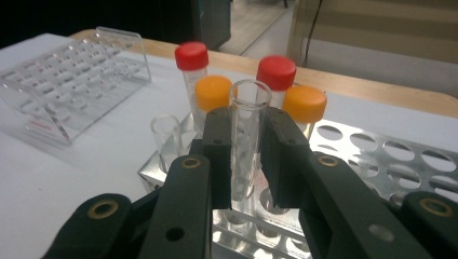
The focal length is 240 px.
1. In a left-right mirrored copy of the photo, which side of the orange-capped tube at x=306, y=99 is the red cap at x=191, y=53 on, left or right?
Right
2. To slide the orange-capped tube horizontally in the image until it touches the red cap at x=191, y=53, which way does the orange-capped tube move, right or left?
Left
